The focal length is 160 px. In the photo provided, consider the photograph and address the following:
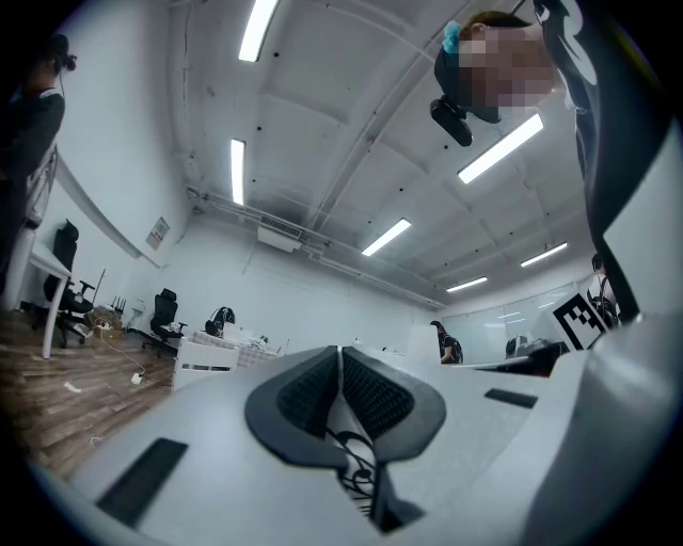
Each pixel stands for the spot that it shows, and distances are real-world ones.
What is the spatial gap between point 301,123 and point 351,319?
4.276 metres

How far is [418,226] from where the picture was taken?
3.570 meters

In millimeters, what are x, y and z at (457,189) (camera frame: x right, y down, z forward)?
(2141, -1534, 2508)

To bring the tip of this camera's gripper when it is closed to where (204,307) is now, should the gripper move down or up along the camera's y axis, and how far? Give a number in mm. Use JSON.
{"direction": "down", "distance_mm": 691}

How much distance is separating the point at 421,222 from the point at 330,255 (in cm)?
235.9

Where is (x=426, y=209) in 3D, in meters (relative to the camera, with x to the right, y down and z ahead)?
(1.750, -1.292, 3.094)

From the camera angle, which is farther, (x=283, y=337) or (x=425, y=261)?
(x=425, y=261)

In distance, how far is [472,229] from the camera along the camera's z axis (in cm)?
329.7

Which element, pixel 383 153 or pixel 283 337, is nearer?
pixel 383 153

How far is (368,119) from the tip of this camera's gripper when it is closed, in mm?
2610

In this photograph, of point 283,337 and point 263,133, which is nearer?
point 263,133

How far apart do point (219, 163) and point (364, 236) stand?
11.735 ft

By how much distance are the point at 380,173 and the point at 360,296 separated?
127.28 inches

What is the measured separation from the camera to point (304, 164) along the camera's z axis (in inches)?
96.53

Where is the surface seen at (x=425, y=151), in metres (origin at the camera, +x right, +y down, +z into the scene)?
(1.270, -1.837, 2.033)

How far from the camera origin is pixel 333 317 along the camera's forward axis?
4.055 m

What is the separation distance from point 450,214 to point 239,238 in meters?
4.861

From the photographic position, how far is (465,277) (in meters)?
5.192

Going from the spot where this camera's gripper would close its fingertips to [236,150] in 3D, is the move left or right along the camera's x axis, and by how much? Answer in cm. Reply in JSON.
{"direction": "left", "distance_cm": 142.4}

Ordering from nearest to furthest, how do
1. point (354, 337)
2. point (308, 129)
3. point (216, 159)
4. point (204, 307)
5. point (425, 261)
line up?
point (308, 129), point (216, 159), point (204, 307), point (354, 337), point (425, 261)

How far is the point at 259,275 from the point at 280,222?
1314mm

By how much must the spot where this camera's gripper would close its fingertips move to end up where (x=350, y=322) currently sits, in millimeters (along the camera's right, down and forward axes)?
(203, 1315, 4114)

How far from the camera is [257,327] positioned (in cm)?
312.8

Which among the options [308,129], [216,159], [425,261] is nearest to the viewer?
[308,129]

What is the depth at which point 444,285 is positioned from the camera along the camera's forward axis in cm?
571.1

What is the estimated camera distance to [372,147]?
204.3 centimetres

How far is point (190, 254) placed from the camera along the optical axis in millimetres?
2825
